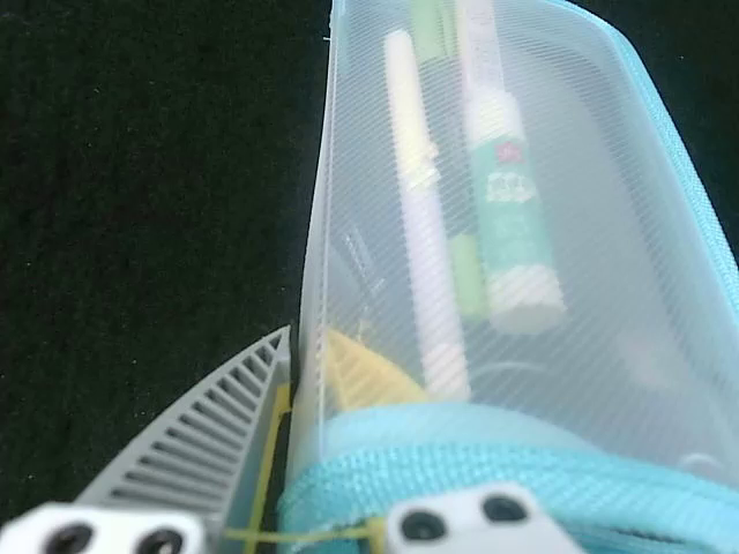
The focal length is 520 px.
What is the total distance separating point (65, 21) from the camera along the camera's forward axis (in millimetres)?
206

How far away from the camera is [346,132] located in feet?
0.549

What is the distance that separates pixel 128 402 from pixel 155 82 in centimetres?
11.9

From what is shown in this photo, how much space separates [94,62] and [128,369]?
12.0 cm

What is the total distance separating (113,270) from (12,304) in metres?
0.035

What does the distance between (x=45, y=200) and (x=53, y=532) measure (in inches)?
5.99

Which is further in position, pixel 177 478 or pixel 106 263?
pixel 106 263

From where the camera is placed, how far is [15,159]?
19.0 cm

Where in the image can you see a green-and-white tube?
(502,195)

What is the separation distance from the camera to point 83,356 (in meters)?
0.174

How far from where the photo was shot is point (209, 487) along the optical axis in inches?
3.35

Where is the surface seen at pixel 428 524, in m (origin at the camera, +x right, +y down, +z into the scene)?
(0.008, 0.033, 0.071)

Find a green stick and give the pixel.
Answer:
(467, 278)

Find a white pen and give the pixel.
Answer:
(423,253)

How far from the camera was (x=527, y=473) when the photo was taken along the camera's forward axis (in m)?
0.090

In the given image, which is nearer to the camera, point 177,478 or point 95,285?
point 177,478

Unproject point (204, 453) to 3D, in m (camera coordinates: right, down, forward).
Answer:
(-0.028, 0.030, 0.090)

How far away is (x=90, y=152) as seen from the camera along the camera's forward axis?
19.1 centimetres

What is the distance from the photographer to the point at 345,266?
0.142 m
